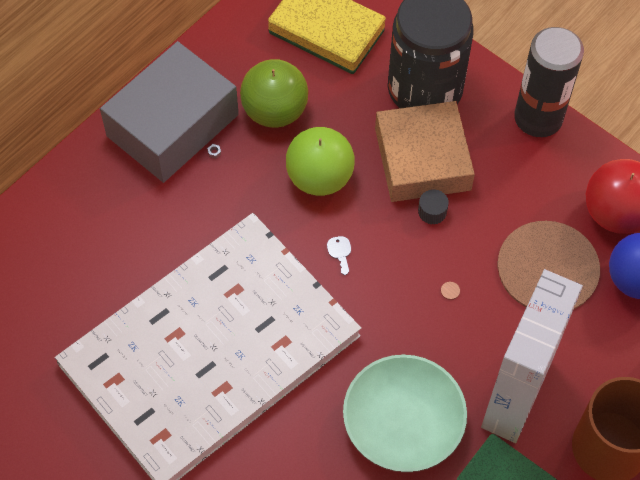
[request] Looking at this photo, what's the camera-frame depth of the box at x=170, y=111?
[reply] Around 1.42 m.
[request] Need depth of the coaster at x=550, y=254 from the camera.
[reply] Around 1.40 m.
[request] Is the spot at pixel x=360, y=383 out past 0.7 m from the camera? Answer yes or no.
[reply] Yes.
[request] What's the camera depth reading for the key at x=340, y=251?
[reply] Around 1.41 m.
